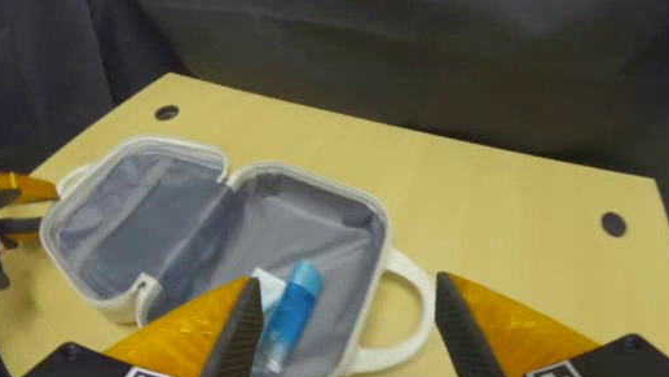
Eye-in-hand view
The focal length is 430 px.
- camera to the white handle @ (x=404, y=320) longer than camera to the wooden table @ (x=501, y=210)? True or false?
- false
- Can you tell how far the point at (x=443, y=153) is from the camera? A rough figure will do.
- 66 cm
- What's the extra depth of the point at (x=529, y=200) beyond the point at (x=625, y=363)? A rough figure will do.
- 50 cm
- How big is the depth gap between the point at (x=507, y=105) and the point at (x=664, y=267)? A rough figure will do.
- 20 cm
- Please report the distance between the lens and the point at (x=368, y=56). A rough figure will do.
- 64 cm
